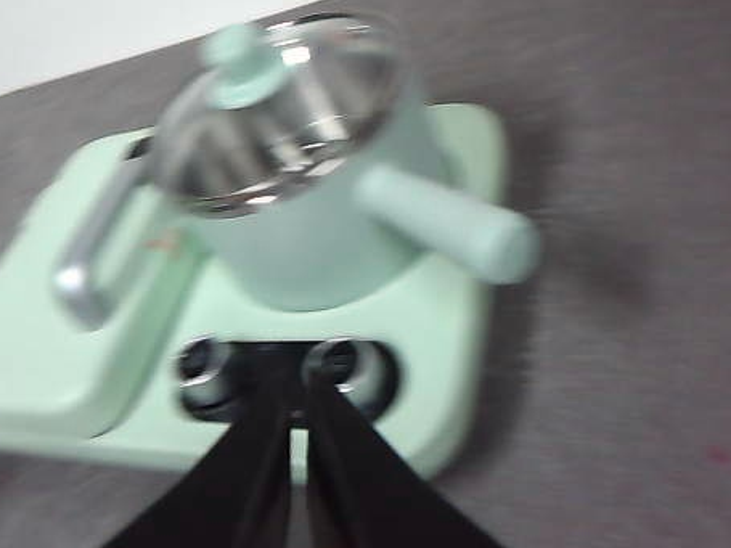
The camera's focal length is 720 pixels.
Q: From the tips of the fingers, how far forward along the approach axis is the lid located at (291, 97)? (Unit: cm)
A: 29.0 centimeters
